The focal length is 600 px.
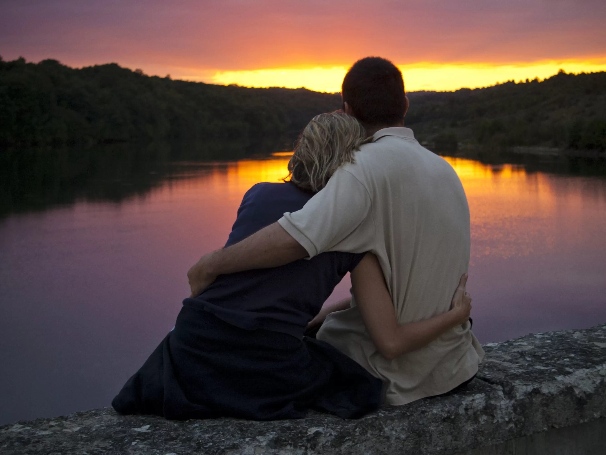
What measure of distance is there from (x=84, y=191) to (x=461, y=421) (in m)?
24.4

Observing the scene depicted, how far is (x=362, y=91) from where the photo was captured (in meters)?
1.58

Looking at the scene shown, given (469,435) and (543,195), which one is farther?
(543,195)

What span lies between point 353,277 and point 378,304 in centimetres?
9

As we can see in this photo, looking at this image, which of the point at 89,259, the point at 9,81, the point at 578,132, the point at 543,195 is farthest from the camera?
the point at 9,81

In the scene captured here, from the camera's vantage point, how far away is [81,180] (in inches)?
1082

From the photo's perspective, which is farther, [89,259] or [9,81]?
[9,81]

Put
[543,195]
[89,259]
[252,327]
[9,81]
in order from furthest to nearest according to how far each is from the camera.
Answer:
[9,81], [543,195], [89,259], [252,327]

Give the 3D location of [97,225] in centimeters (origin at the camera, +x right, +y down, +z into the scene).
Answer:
(-579, -7, 1711)

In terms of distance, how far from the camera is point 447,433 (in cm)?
150

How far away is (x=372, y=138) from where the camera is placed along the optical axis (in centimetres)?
156

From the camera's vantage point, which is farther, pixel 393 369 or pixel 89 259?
pixel 89 259

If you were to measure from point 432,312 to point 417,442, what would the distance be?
0.33m

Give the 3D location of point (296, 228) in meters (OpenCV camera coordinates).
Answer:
(-0.01, 0.00, 1.38)

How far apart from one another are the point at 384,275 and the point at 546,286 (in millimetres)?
10861

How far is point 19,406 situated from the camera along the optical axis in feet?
23.6

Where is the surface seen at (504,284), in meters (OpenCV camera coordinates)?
(3.80, 1.08, 11.32)

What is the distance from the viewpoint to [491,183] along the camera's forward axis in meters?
25.3

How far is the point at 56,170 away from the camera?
106 ft

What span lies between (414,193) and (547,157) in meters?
42.5

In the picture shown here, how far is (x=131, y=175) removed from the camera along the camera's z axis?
29427mm

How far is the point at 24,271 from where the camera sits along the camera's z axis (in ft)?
40.6

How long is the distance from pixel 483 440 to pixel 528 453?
162 millimetres
